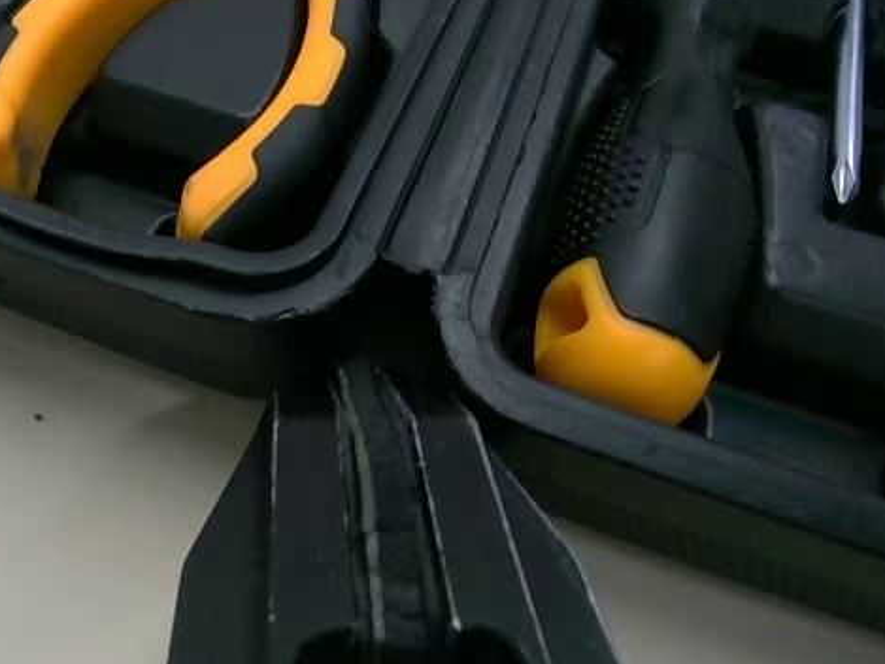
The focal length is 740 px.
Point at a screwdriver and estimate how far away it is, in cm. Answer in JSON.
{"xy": [651, 229], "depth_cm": 9.4}
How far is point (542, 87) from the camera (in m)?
0.107
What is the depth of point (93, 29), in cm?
11.2
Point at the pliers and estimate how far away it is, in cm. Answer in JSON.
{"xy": [23, 87], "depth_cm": 10.2}
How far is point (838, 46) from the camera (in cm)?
13.0
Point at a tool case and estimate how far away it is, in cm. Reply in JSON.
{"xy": [789, 489], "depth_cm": 7.8}
